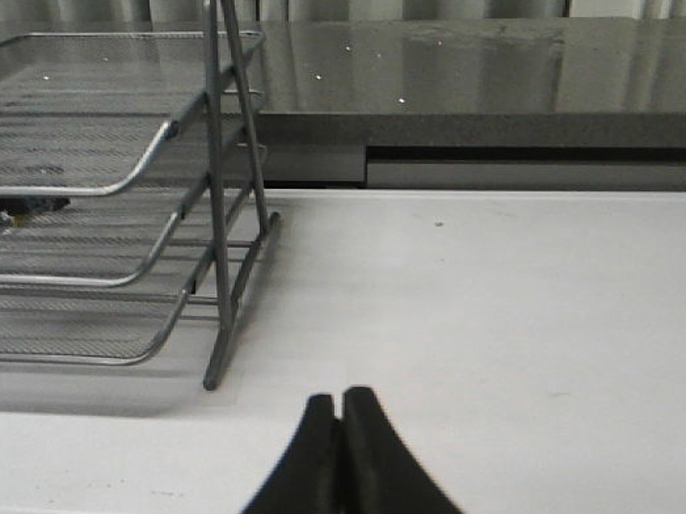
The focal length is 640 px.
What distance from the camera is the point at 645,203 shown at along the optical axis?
0.711 m

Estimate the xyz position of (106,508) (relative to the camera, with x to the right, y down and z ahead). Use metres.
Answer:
(-0.137, 0.146, 0.374)

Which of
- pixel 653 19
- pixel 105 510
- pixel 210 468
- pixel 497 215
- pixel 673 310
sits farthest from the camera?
pixel 653 19

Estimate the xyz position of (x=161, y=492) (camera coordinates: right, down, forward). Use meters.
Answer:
(-0.108, 0.140, 0.384)

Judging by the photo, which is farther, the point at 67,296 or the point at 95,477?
the point at 67,296

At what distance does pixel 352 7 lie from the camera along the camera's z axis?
1242mm

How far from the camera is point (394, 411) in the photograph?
0.441m

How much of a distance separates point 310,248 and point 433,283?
0.133 m

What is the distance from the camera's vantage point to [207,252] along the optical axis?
0.485m

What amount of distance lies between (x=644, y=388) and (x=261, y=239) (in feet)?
1.161

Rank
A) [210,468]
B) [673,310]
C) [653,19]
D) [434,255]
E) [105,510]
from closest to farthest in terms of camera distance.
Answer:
1. [105,510]
2. [210,468]
3. [673,310]
4. [434,255]
5. [653,19]

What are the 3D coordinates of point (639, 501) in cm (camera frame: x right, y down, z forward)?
(17.0, 14.0, 37.5)

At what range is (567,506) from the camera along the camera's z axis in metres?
0.372

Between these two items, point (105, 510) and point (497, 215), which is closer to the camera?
point (105, 510)

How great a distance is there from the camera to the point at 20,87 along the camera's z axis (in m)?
0.597

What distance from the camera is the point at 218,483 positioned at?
389mm

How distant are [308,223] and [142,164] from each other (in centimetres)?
31.8

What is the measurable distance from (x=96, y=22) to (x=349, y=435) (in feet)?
4.305

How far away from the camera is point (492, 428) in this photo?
0.425 m

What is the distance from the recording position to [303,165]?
0.761 meters

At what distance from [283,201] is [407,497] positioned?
67.1cm

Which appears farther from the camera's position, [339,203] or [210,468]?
[339,203]

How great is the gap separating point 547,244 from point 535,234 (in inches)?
0.89
